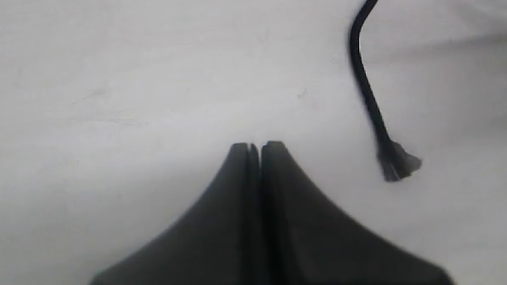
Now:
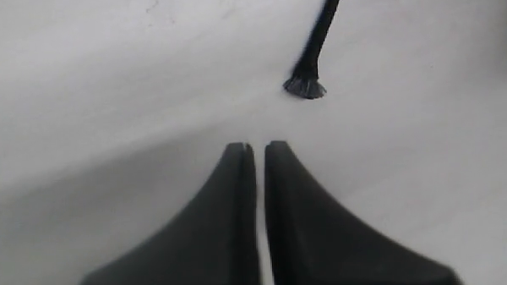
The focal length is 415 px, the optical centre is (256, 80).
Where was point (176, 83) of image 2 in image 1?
[313, 154]
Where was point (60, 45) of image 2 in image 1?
[235, 113]
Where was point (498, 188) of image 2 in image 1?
out of view
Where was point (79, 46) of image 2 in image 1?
[248, 115]
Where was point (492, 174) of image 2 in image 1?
out of view
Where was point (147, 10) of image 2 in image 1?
[298, 95]
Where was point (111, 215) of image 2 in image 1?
hidden
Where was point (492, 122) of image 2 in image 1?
out of view
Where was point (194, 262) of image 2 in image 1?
on the gripper
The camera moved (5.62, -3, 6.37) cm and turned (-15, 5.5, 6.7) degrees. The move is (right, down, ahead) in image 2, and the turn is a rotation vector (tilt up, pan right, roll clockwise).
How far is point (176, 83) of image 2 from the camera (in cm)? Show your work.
Same point in image 1: (313, 154)
Lens distortion: small
Corrected for the turn = (313, 154) rotated by (15, -5.5, -6.7) degrees = (274, 40)
Parallax in x = 274 - 176 = 98 px
Pixels from centre = 274 - 256 = 18 px
Depth = (focal length × move right - pixels from centre × move ahead) / parallax = (415 × 5.62 - 18 × 6.37) / 98 = (2332.3 - 114.66) / 98 = 2217.64 / 98 = 22.6 cm
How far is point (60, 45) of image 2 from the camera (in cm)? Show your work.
Same point in image 1: (235, 113)
Lens distortion: small
Corrected for the turn = (235, 113) rotated by (15, -5.5, -6.7) degrees = (192, 8)
Parallax in x = 192 - 60 = 132 px
Pixels from centre = 192 - 256 = -64 px
Depth = (focal length × move right - pixels from centre × move ahead) / parallax = (415 × 5.62 - (-64) × 6.37) / 132 = (2332.3 - (-407.68)) / 132 = 2739.98 / 132 = 20.8 cm
